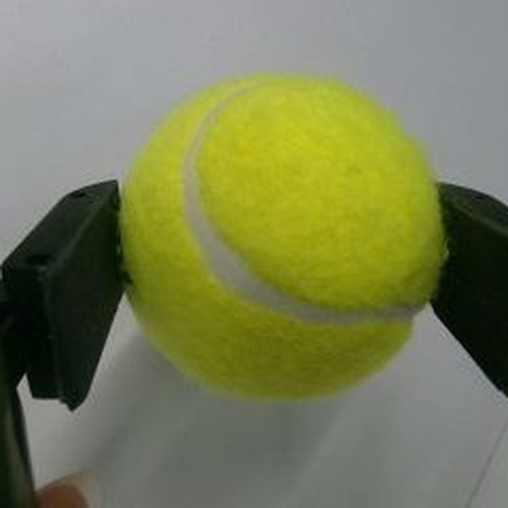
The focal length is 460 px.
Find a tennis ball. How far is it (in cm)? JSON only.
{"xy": [282, 238], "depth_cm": 8.2}
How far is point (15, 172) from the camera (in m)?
0.166
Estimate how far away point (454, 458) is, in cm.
15.3
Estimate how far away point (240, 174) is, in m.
0.086
